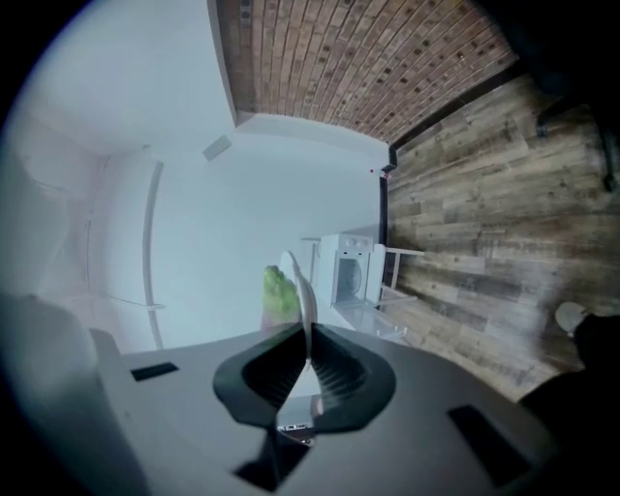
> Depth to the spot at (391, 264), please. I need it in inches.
46.8 in
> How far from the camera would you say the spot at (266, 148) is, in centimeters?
101.9 cm
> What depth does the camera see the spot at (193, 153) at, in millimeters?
798 mm
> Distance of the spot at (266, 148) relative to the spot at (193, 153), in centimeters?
57.2 cm
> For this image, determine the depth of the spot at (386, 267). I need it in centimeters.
126.0 cm
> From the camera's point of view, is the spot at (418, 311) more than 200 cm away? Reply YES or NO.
NO
